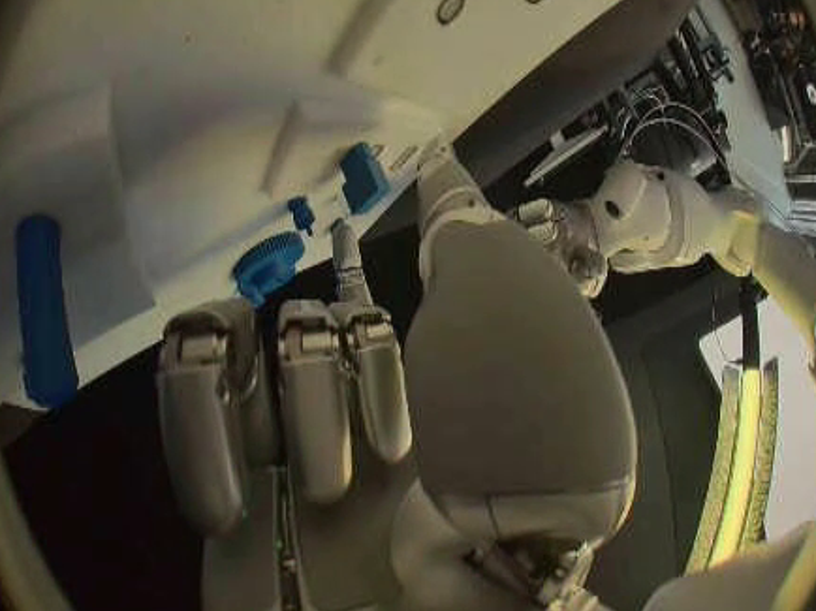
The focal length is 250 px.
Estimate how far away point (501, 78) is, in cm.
14.9
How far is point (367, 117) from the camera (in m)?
0.111
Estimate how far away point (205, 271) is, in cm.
13.5
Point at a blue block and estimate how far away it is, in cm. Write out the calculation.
Pixel: (363, 173)
Edge pixels: (343, 186), (383, 169)
Size in the image = sqrt((383 - 343)^2 + (186 - 169)^2) = 43 px
Physical size: about 2.2 cm
Distance from the camera = focal length * physical size / size in the image = 250 * 2.2 / 43 = 12.8 cm
